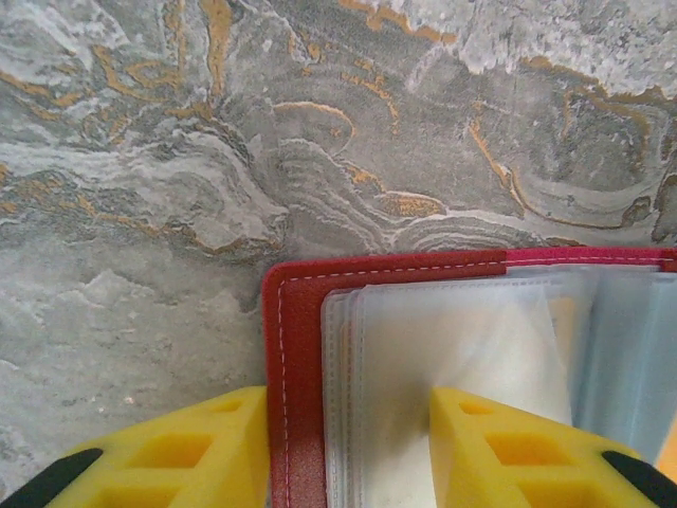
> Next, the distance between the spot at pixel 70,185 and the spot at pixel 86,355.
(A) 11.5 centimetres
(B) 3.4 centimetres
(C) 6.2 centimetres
(B) 3.4 centimetres
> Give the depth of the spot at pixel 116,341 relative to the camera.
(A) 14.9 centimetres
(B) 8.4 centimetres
(B) 8.4 centimetres
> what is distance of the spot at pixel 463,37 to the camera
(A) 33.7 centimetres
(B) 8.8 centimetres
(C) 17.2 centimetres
(B) 8.8 centimetres
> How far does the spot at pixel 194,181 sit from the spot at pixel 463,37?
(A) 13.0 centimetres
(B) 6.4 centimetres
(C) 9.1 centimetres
(B) 6.4 centimetres
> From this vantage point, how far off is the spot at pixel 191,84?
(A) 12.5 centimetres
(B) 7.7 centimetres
(B) 7.7 centimetres
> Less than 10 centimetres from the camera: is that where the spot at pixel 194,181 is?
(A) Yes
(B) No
(A) Yes
